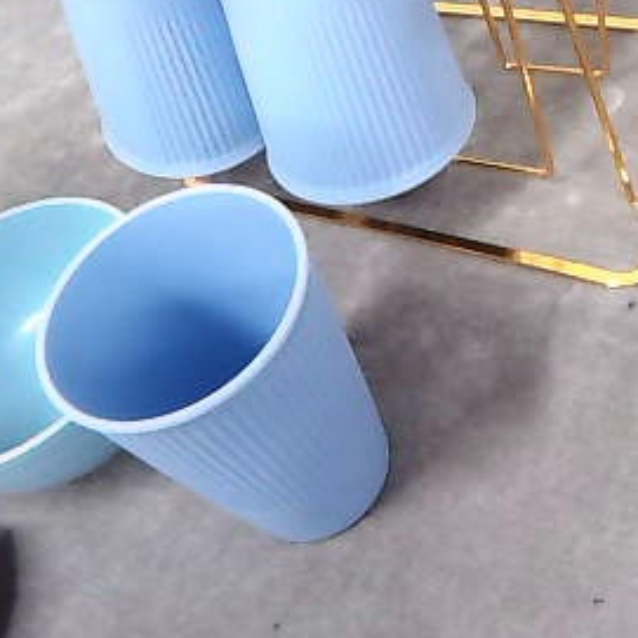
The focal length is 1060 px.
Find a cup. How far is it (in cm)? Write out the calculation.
Position in the image: (191, 340)
Edges: (81, 254), (384, 435)
Span in the image = √((384 - 81)² + (435 - 254)²) = 353 px
Real span ≈ 11.2 cm
Distance = focal length · real span / span in the image = 1060 · 11.2 / 353 = 33.6 cm
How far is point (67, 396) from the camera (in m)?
0.299
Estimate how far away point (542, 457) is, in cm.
34.9
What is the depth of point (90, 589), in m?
0.377
